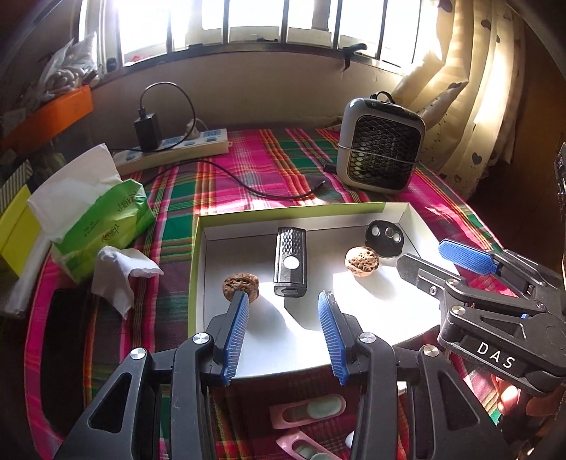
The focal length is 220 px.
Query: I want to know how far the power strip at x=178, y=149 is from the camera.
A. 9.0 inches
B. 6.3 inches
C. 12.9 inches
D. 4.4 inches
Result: C. 12.9 inches
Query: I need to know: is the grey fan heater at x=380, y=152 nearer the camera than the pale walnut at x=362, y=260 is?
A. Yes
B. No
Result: B. No
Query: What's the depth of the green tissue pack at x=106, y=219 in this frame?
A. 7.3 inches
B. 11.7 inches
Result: A. 7.3 inches
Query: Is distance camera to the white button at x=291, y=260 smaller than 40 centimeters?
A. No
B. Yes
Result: B. Yes
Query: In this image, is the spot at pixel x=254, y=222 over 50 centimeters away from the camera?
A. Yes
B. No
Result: B. No
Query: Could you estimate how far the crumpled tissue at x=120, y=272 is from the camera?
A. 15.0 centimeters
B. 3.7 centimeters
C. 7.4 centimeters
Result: A. 15.0 centimeters
